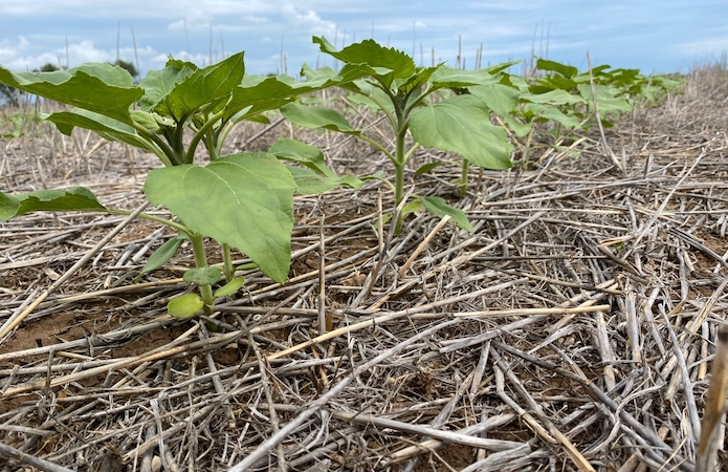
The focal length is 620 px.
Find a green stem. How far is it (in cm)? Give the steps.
Pixel: (399, 175)
Opposite edges: (398, 233), (402, 127)
Size in the image = sqrt((402 - 398)^2 + (233 - 127)^2) = 106 px
Physical size ≈ 12.0 cm
Distance = focal length * physical size / size in the image = 620 * 12.0 / 106 = 70.2 cm
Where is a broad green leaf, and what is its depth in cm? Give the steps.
Pixel: (234, 205)
Opposite edges: (155, 169), (291, 230)
Size in the image = sqrt((291 - 155)^2 + (230 - 169)^2) = 149 px
Physical size ≈ 10.7 cm
Distance = focal length * physical size / size in the image = 620 * 10.7 / 149 = 44.5 cm
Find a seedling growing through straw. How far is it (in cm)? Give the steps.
Pixel: (413, 114)
Opposite edges: (304, 66), (509, 161)
Size in the image = sqrt((509 - 304)^2 + (161 - 66)^2) = 226 px
Physical size ≈ 23.6 cm
Distance = focal length * physical size / size in the image = 620 * 23.6 / 226 = 64.7 cm
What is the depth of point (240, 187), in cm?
45.8
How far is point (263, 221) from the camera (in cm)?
44.3
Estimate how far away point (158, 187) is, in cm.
44.4
